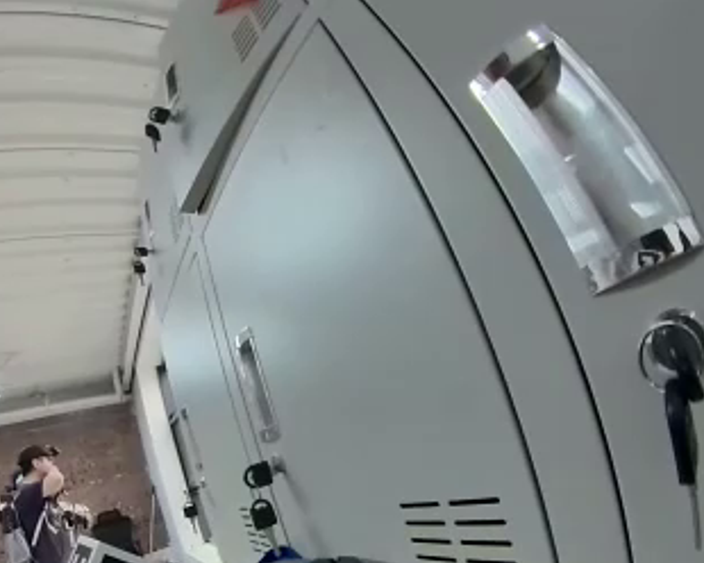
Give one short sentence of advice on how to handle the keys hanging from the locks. Grip the key in the lock by its black head and turn it gently so it doesn't bend or snap.
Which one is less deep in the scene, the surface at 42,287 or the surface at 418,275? the surface at 418,275
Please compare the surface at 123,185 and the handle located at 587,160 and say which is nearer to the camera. the handle located at 587,160
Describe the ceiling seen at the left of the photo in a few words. Pale, ribbed ceiling
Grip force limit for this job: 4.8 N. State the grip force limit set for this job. 4.8 N
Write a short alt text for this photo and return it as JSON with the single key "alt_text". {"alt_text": "Tilted close-up of grey metal lockers with keys hanging from their locks, and a person in a dark cap in the background"}
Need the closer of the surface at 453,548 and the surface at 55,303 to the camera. the surface at 453,548
